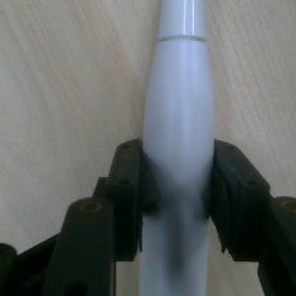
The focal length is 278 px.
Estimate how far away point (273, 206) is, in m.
0.069
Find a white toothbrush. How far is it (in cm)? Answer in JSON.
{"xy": [179, 110], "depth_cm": 8.2}
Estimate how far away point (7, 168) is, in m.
0.113
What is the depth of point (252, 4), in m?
0.099
